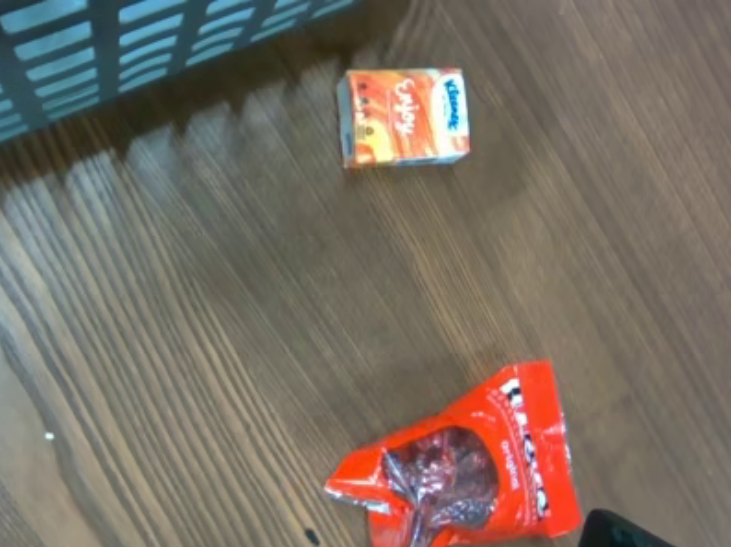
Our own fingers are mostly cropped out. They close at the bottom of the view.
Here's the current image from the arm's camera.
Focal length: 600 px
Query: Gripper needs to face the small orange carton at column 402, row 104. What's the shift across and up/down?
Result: right by 0.072 metres, then up by 0.039 metres
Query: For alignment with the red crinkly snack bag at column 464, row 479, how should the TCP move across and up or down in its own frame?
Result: right by 0.108 metres, then down by 0.154 metres
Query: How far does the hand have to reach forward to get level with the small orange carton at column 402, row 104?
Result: approximately 0.299 metres
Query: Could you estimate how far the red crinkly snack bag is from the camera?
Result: approximately 0.342 metres
